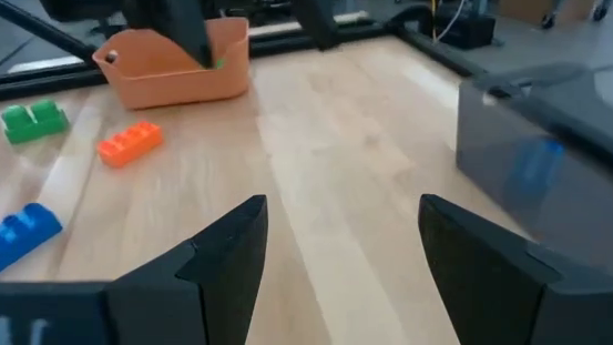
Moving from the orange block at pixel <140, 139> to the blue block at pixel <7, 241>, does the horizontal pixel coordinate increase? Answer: no
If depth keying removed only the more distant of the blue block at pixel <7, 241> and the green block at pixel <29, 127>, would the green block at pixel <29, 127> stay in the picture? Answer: no
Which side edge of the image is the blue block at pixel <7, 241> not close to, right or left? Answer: right
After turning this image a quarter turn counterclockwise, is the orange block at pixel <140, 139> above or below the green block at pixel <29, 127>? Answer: above
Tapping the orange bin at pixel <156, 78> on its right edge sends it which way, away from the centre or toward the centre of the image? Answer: away from the centre
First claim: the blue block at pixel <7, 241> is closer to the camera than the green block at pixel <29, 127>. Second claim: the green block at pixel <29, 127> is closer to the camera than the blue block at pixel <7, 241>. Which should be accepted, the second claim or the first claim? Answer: the first claim
